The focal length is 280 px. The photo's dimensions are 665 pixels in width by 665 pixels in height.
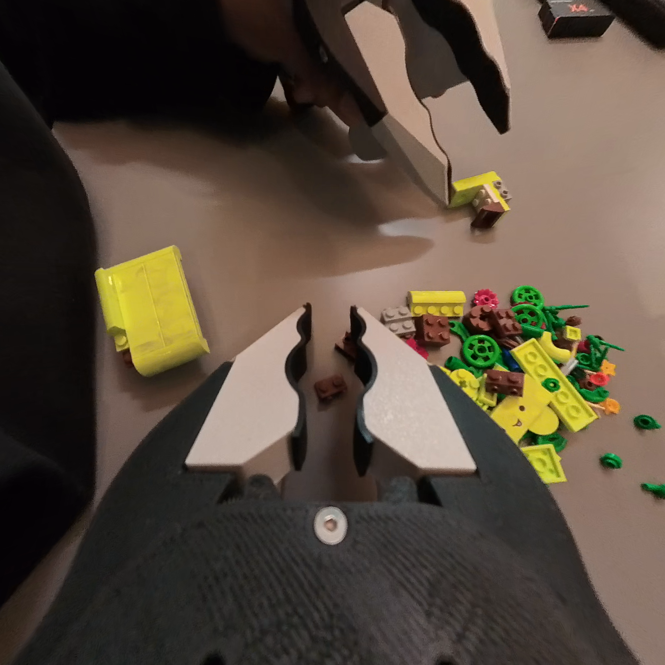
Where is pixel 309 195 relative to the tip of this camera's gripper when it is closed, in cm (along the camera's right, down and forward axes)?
(-1.6, -8.3, 4.5)

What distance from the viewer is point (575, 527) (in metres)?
0.14

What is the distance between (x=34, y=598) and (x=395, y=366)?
0.18 meters

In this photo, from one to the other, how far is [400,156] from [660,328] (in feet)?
0.63

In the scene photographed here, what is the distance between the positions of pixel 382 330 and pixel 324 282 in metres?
0.08

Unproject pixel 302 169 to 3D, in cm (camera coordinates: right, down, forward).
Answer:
(-2.2, -12.0, 20.5)

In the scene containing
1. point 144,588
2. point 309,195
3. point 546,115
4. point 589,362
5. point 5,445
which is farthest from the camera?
point 546,115

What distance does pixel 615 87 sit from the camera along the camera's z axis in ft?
0.81

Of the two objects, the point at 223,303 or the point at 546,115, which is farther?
the point at 546,115

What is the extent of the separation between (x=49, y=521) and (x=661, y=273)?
0.37 m

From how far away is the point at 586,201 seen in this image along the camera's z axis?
204mm

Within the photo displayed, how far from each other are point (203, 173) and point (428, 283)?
0.18m

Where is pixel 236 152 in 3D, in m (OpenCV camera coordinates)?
(-0.071, -0.134, 0.208)

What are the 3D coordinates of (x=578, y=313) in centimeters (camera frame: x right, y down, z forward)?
(15.5, -1.2, 17.5)

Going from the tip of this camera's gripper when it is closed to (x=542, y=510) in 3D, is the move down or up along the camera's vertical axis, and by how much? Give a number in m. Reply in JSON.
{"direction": "down", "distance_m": 0.050}

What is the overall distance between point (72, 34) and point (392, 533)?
306 millimetres

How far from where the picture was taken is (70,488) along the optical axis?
0.403ft

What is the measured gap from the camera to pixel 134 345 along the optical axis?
0.440 ft

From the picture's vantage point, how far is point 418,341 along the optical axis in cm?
16.0

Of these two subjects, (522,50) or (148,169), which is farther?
(522,50)

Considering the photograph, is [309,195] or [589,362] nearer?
[589,362]

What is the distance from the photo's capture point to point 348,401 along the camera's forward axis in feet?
0.50

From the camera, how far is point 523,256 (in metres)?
0.19

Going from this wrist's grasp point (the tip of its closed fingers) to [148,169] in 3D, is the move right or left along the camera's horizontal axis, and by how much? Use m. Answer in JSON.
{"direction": "left", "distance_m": 0.131}

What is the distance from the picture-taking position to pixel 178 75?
195 mm

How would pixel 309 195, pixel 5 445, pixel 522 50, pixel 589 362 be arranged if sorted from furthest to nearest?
pixel 522 50, pixel 309 195, pixel 589 362, pixel 5 445

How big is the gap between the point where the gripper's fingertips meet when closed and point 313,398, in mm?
52
